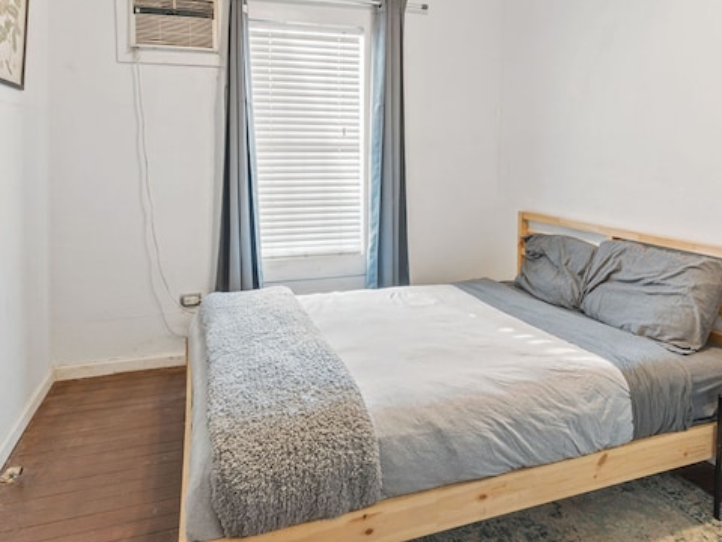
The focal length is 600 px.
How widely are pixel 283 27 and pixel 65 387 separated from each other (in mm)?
2544

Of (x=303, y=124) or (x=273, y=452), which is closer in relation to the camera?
(x=273, y=452)

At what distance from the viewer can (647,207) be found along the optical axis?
118 inches

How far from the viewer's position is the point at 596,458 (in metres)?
2.09

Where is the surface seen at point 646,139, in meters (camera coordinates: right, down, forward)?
(1.42, -0.66, 2.97)

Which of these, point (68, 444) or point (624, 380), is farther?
point (68, 444)

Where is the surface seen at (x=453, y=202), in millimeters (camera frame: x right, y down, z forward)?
(661, -487, 4268)

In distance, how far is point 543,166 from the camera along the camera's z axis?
379cm

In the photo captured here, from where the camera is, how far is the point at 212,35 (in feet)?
11.9

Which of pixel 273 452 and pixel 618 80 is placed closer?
pixel 273 452

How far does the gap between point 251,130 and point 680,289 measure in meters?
2.52

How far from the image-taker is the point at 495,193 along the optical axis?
435 cm

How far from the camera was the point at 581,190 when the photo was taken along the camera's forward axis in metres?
3.46

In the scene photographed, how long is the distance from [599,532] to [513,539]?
0.32 meters

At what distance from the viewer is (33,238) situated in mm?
3199

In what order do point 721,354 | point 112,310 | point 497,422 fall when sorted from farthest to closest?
1. point 112,310
2. point 721,354
3. point 497,422

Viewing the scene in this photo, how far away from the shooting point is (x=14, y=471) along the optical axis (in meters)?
2.57

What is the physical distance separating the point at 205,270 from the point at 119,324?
0.61 metres

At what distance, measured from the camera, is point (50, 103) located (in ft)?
11.4

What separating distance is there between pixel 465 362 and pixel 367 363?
38 cm

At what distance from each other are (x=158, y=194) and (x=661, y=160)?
282cm

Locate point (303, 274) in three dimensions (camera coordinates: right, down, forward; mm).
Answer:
(-387, 26, 4028)

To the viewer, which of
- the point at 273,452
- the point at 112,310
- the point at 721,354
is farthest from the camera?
the point at 112,310
